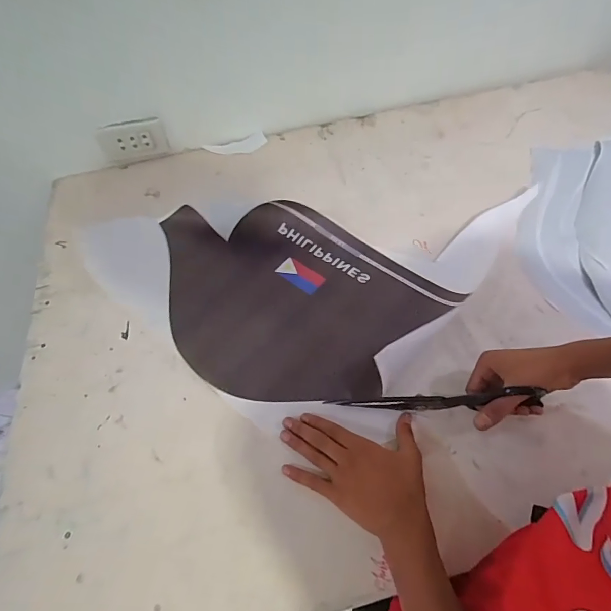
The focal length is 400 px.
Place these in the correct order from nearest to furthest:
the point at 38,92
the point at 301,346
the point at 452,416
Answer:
1. the point at 452,416
2. the point at 301,346
3. the point at 38,92

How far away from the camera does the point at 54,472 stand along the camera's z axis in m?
0.475

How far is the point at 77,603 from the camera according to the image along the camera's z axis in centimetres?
39.9

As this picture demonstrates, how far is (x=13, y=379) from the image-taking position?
136.9cm

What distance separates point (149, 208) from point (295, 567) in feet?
2.022

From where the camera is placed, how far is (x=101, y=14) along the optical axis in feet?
2.205

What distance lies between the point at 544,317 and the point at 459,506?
28.4 centimetres

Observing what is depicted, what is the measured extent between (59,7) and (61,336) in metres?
0.559

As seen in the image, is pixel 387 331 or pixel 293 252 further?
pixel 293 252

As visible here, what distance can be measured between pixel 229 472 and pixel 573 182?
730 millimetres

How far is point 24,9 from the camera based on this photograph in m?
0.675

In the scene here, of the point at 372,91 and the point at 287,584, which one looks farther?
the point at 372,91

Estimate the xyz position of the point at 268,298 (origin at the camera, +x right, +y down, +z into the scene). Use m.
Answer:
(-0.055, -0.011, 0.596)

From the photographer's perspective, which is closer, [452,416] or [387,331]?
[452,416]

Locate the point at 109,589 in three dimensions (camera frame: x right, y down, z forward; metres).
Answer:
(-0.201, 0.291, 0.406)

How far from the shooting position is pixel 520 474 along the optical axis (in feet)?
1.499

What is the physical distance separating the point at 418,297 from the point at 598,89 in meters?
0.674

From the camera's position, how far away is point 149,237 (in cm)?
67.1

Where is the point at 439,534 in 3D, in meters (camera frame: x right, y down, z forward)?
(0.144, 0.246, 0.426)

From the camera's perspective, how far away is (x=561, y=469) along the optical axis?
0.462 meters

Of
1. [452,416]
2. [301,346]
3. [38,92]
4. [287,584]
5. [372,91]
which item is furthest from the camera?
[372,91]

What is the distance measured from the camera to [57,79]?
0.791 meters

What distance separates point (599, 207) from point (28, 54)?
1.060m
